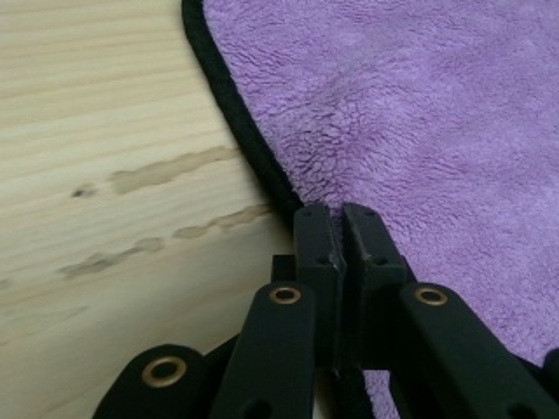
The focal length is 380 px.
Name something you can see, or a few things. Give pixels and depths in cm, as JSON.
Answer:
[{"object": "cloth", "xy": [496, 131], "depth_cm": 16.5}]

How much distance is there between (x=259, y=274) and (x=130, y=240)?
0.138 ft

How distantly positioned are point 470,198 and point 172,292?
114 millimetres

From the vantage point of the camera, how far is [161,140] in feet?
0.45

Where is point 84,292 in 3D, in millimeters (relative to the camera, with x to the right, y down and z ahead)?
(-57, 24, 114)

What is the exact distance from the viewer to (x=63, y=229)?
0.392ft

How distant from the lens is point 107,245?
0.12 metres

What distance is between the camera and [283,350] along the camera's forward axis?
58 millimetres

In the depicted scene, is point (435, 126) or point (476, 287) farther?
point (435, 126)

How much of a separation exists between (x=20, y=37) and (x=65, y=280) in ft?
0.31

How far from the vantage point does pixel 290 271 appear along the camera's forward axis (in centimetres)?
8.9

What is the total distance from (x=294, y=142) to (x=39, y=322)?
9.2cm

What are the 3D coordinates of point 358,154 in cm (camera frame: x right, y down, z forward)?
(2.7, -1.9, 12.9)

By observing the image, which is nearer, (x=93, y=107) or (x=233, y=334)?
(x=233, y=334)

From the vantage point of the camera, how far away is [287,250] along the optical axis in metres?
0.12

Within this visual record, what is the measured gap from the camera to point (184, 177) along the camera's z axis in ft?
0.44

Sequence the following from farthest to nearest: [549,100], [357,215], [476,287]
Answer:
[549,100]
[476,287]
[357,215]

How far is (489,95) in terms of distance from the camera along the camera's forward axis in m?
0.17
